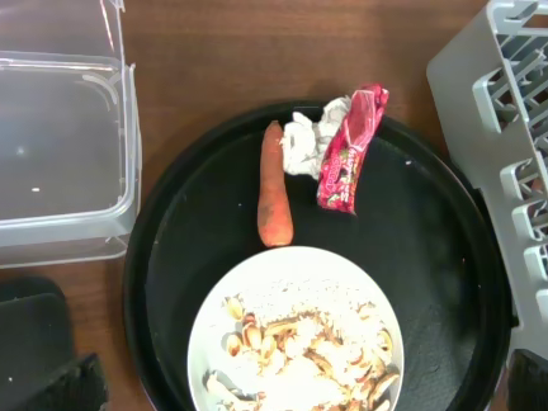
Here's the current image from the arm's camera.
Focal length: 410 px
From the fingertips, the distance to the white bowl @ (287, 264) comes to 27 cm.
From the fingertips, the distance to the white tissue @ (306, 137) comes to 33 cm.
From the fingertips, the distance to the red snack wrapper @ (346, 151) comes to 32 cm.
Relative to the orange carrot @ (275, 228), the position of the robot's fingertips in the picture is lower.
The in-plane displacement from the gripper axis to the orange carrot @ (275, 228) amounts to 3 cm left and 9 cm down.
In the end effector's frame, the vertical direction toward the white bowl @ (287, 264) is down.
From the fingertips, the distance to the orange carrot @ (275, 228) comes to 27 cm.
